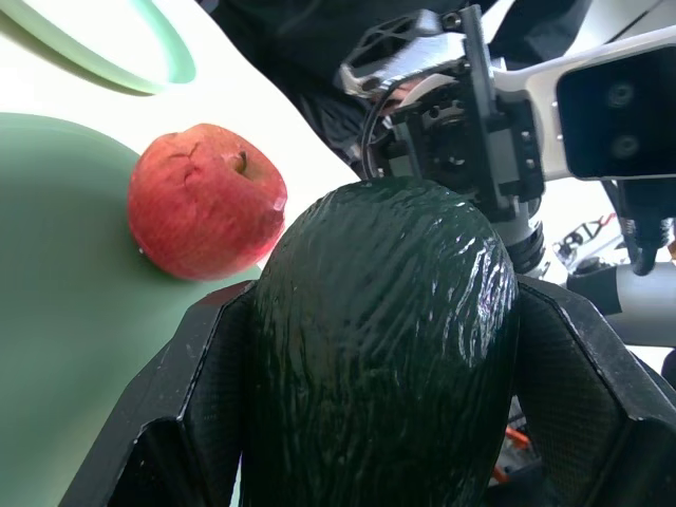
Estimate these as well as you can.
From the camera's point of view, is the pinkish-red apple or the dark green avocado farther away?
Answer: The pinkish-red apple.
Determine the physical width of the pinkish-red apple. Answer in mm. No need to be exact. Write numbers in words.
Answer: Seventy-two millimetres.
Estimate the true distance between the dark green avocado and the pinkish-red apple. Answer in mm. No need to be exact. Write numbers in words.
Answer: One hundred thirty-five millimetres.
